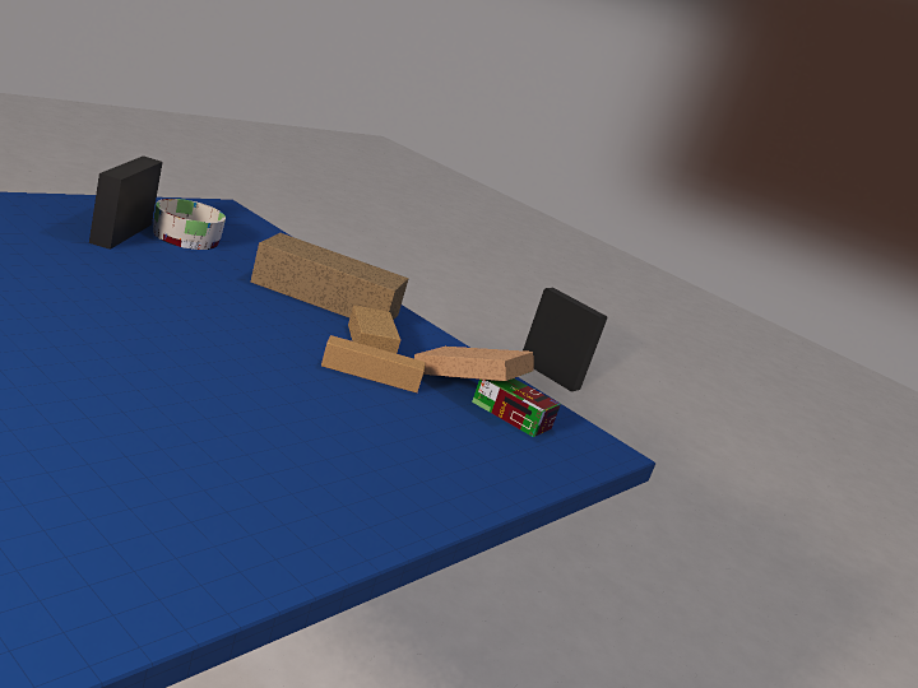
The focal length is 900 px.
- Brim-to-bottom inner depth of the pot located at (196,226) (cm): 3.9 cm
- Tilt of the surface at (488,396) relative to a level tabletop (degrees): 90 deg
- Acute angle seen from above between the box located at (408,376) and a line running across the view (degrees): 2 deg
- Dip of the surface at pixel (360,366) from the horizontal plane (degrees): 90 deg
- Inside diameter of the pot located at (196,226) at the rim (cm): 9.4 cm
